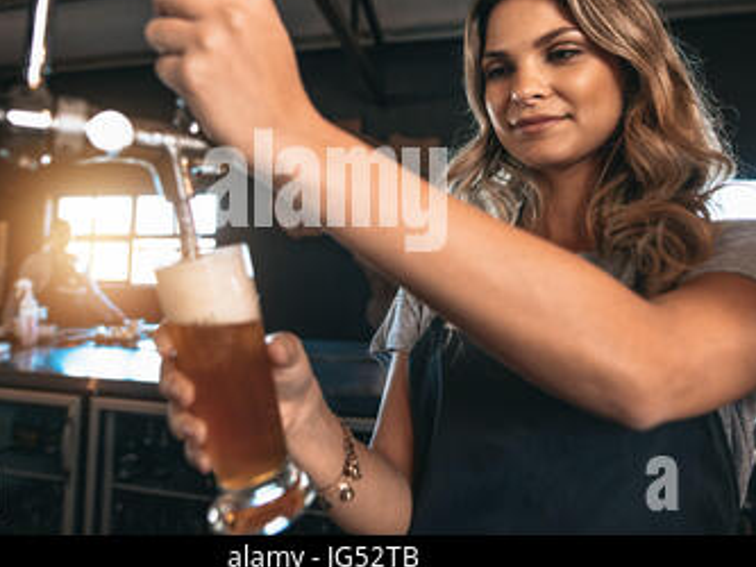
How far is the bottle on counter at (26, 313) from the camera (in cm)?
311.3
